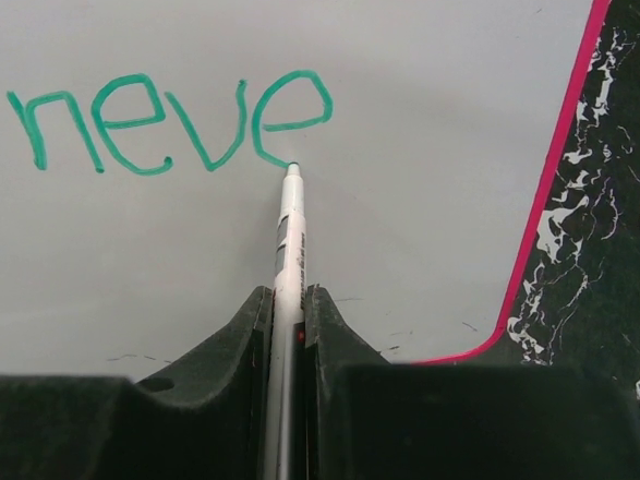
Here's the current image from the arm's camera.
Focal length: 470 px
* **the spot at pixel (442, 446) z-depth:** 3.1 centimeters
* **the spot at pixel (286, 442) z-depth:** 9.6 centimeters
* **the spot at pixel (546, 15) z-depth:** 15.8 centimeters
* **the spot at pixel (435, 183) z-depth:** 19.8 centimeters
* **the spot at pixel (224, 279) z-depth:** 21.8 centimeters
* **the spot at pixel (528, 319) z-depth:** 32.8 centimeters
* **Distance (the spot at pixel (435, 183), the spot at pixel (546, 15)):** 7.1 centimeters
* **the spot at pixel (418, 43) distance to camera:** 15.7 centimeters
